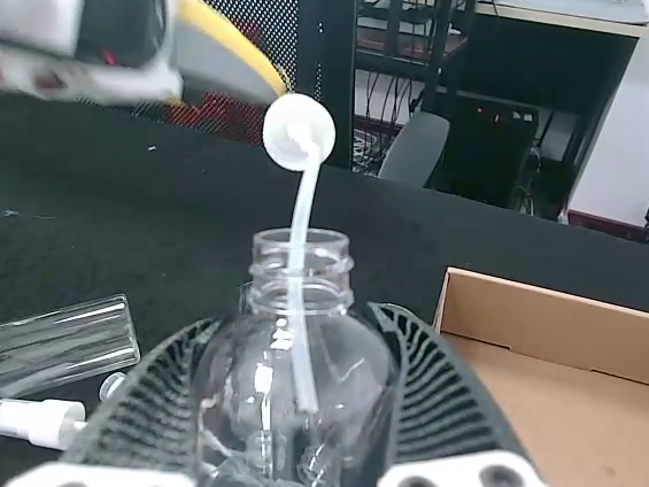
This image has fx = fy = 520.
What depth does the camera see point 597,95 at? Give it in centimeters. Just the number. 163.0
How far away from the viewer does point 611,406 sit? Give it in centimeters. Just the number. 35.0
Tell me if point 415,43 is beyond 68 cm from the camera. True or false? true
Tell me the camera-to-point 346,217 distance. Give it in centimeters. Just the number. 51.5
